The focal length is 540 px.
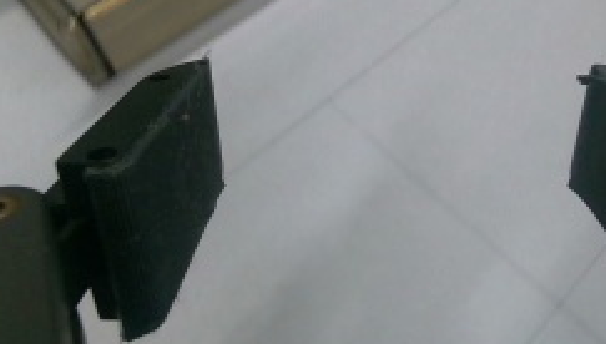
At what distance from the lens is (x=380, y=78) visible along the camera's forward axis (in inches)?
7.04

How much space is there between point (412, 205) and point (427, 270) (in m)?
0.020

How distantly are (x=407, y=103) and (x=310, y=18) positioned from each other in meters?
0.049

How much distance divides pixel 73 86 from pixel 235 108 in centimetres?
5.4

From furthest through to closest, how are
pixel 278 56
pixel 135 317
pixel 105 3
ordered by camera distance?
1. pixel 278 56
2. pixel 105 3
3. pixel 135 317

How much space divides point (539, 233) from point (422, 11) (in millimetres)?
91

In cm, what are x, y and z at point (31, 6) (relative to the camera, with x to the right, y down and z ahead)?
(-9.3, -5.7, 19.4)

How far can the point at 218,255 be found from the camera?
153 millimetres

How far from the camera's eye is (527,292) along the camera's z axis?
5.64 inches

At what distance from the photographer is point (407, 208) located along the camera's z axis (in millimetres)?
156

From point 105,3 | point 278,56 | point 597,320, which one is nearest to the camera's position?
point 597,320

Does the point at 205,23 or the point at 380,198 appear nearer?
the point at 380,198

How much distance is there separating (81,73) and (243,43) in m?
0.053

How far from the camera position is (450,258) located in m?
0.149

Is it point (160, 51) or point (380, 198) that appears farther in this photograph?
point (160, 51)

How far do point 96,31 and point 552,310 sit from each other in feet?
0.500

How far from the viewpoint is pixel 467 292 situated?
0.144 metres

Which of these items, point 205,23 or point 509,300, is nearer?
point 509,300

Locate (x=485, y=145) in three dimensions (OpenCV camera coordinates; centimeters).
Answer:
(5.7, -0.8, 16.5)

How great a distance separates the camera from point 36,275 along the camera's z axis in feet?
0.215

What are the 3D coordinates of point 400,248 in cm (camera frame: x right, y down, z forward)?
(2.7, 2.1, 15.1)

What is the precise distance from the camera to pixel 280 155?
0.167 m

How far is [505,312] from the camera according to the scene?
14.1 centimetres
